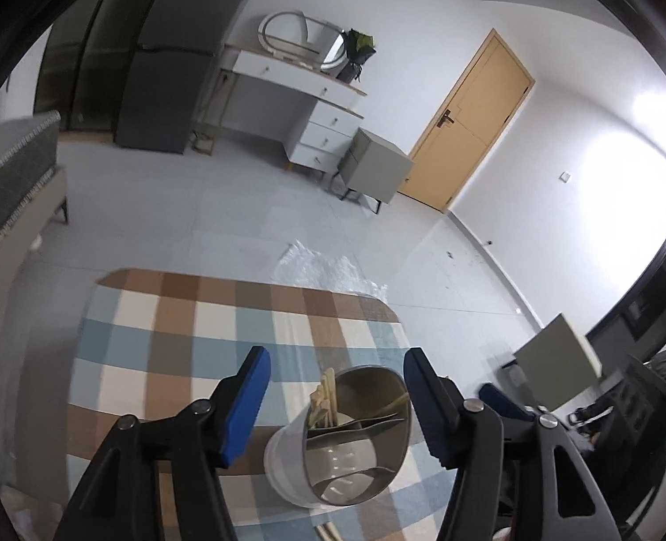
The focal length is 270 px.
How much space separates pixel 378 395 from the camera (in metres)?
0.229

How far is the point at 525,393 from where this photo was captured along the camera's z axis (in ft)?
4.006

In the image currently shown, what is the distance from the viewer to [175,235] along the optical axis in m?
0.922

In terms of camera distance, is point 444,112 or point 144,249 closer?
point 144,249

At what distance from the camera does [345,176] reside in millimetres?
1805

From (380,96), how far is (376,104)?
3.41 inches

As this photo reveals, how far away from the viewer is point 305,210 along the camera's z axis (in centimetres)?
151.5

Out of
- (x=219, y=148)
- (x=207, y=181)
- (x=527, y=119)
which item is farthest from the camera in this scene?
(x=527, y=119)

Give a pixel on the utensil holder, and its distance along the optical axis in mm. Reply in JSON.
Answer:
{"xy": [350, 436], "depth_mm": 203}

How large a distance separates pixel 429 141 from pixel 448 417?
9.149ft

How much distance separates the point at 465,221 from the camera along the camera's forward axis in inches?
114.21

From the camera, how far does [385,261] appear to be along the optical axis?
150.7 cm

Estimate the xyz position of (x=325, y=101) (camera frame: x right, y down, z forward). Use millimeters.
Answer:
(-50, -1062, 1474)

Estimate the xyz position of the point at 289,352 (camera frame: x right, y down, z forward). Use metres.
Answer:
(-0.066, 0.124, 0.398)

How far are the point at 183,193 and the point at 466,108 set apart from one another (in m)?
2.589

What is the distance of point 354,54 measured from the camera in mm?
1492

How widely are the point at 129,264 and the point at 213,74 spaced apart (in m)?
1.227

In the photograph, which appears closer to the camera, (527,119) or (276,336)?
(276,336)
